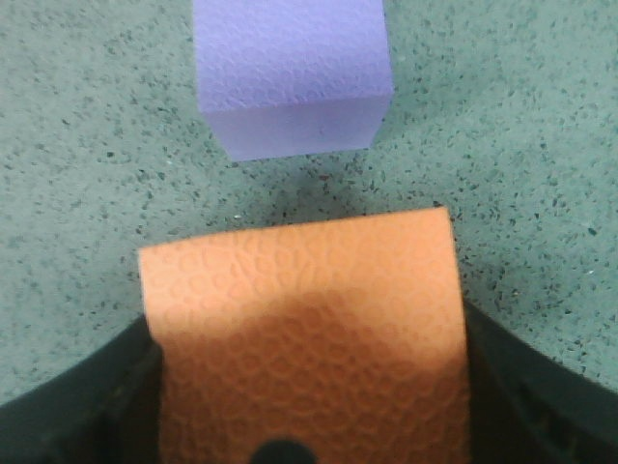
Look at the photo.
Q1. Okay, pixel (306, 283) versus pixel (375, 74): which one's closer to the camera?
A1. pixel (306, 283)

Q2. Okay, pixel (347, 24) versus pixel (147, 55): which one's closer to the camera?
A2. pixel (347, 24)

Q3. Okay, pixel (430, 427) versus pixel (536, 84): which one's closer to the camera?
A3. pixel (430, 427)

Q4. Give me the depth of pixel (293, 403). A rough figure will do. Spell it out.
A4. nine centimetres

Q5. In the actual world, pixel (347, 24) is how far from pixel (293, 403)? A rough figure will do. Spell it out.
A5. eleven centimetres

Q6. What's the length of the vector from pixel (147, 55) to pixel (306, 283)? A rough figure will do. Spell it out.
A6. sixteen centimetres

